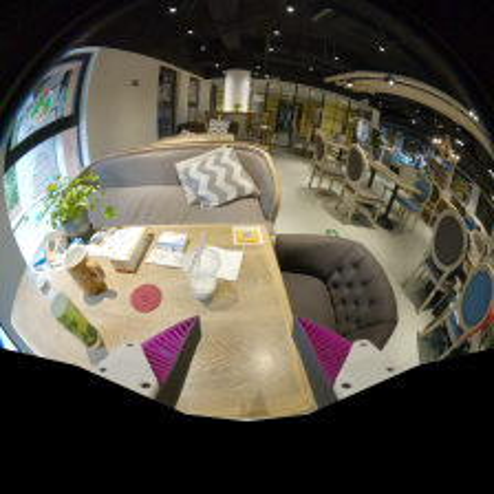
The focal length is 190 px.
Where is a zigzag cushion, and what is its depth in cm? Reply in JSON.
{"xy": [215, 177], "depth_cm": 120.0}
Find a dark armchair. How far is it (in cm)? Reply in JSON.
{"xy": [336, 281], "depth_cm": 79.3}
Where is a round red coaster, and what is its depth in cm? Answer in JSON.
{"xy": [146, 296], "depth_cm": 43.3}
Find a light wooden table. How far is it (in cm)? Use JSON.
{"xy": [232, 342], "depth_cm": 37.2}
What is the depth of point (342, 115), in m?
4.643
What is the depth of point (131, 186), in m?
1.367
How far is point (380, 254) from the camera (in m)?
1.814
